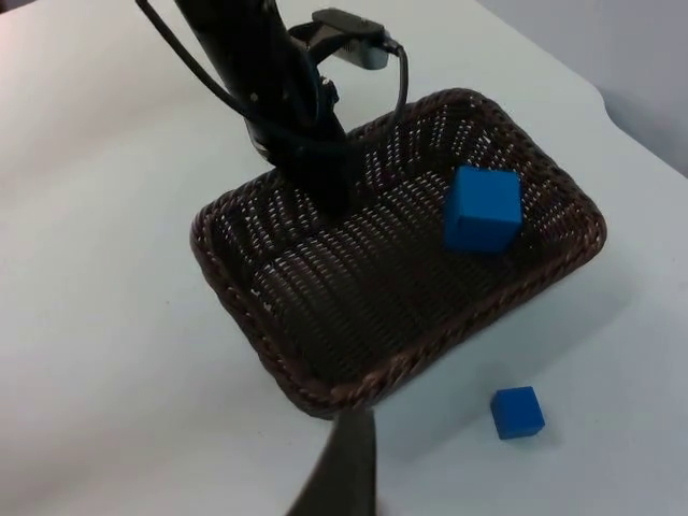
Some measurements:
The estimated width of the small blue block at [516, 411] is 0.035 metres.
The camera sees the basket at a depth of 0.438 metres.
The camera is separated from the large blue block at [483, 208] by 0.529 metres.
